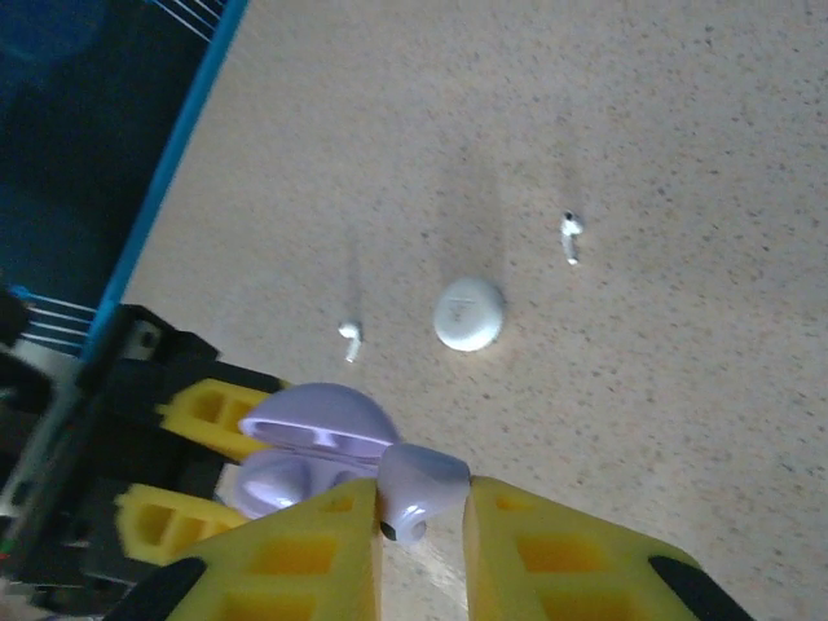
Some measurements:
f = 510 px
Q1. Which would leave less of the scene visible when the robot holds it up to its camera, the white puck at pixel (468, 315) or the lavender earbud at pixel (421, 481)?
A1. the white puck

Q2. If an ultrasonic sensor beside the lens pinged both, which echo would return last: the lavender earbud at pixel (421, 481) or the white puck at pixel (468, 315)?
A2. the white puck

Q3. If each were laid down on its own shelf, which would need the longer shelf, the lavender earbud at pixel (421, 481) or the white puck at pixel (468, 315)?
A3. the white puck

